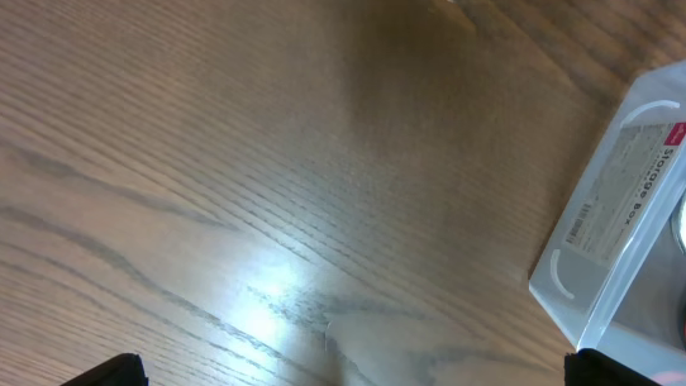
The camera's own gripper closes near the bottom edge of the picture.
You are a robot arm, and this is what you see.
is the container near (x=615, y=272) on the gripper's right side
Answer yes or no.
yes
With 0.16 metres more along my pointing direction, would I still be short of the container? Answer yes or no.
no
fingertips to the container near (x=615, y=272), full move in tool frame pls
right: 0.115 metres / down: 0.032 metres / forward: 0.091 metres
